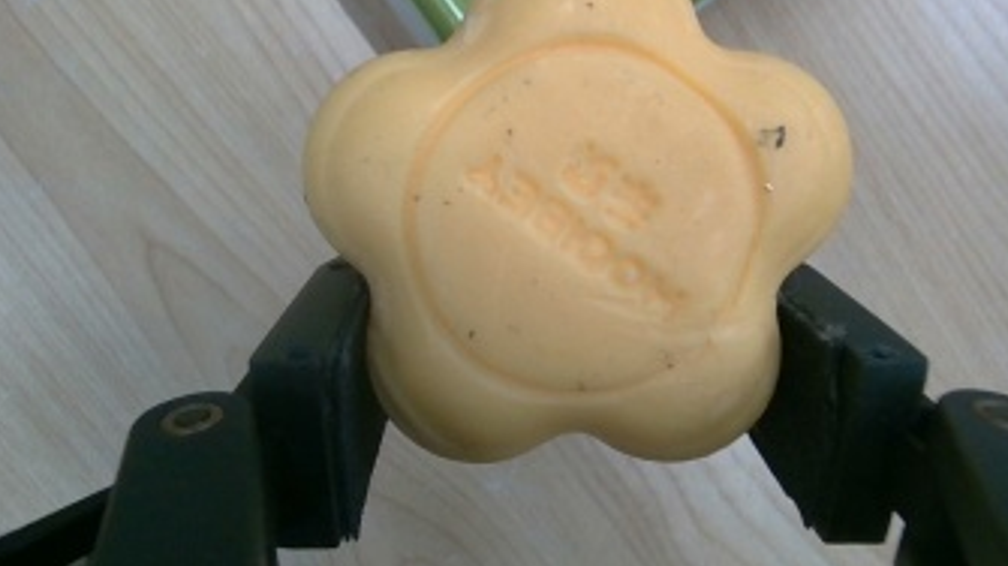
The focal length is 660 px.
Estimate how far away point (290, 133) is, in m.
0.154
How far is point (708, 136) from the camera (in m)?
0.069
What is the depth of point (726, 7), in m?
0.166
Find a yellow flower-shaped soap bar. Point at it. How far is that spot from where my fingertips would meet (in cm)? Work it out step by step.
Where the fingertips would meet: at (573, 326), depth ≈ 11.2 cm
Yellow flower-shaped soap bar: at (579, 170), depth ≈ 6.8 cm
Forward = object depth - fingertip depth = 6.8 - 11.2 = -4.4 cm
Right of the fingertips ≈ -0.3 cm
Down from the fingertips ≈ -2.0 cm
Total distance = sqrt(forward^2 + right^2 + down^2) = sqrt((-4.4)^2 + (-0.3)^2 + (-2.0)^2) = 4.8 cm
